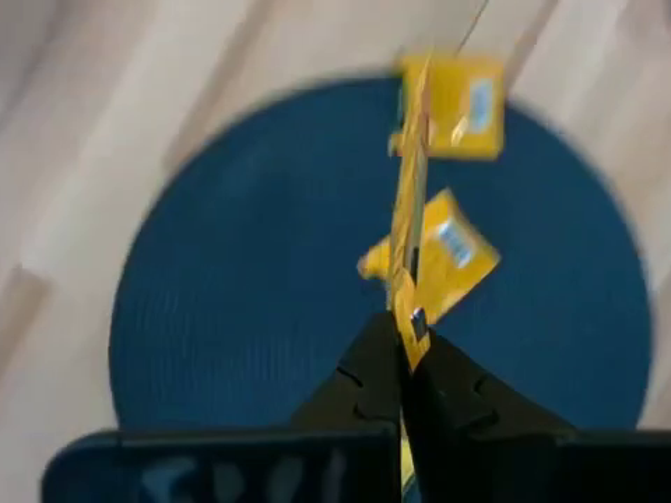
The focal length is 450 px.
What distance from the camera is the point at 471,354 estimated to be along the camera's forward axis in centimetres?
31.5

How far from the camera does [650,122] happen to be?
31.8 centimetres

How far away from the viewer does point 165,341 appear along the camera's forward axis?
29.8 cm

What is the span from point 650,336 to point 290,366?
0.270 m

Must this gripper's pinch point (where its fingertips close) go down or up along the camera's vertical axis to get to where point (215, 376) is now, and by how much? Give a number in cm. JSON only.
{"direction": "down", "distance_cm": 6.2}

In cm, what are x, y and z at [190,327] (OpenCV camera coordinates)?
(-9.3, 4.9, 29.8)

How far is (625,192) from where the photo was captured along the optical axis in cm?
31.9

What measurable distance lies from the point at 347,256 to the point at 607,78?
227mm

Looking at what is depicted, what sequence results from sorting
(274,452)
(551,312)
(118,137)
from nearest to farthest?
(274,452)
(118,137)
(551,312)

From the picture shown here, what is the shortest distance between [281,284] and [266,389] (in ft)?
0.234

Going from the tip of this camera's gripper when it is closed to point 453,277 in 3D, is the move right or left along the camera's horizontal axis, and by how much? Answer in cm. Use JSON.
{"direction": "right", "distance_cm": 6.4}

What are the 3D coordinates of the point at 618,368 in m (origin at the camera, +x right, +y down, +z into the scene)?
(0.213, 0.088, 0.326)

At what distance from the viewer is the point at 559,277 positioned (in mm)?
317

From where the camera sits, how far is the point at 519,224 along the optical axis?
0.312 meters

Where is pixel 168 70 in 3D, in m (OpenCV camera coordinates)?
(-0.104, -0.113, 0.289)

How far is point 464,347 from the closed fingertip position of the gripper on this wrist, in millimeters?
224

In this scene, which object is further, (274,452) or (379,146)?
(379,146)

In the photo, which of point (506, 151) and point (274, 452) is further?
point (506, 151)

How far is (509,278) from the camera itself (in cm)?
31.4

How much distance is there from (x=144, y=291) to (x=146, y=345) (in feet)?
0.116

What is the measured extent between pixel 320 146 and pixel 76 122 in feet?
0.494

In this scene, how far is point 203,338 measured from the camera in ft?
0.982

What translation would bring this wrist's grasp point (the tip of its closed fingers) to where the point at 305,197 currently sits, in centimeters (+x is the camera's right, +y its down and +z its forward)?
(-3.6, -5.5, 19.1)

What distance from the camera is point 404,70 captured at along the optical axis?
0.297m

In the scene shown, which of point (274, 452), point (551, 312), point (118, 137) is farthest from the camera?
point (551, 312)

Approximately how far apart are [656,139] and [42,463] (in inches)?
18.82
